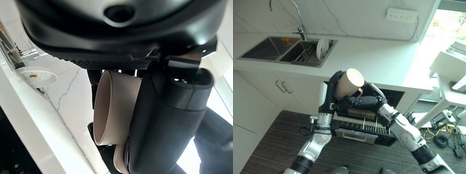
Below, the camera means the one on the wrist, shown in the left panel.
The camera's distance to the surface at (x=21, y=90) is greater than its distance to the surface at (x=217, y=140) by 22.7 centimeters.
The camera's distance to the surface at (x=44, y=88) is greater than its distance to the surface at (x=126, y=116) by 64.0 centimeters.
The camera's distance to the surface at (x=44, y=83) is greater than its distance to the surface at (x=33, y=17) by 50.0 centimeters.
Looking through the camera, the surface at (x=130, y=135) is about 9.0 centimeters away.
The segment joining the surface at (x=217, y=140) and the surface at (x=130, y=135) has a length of 6.5 centimeters.
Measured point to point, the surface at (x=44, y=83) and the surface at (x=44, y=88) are 23.9 centimeters apart.
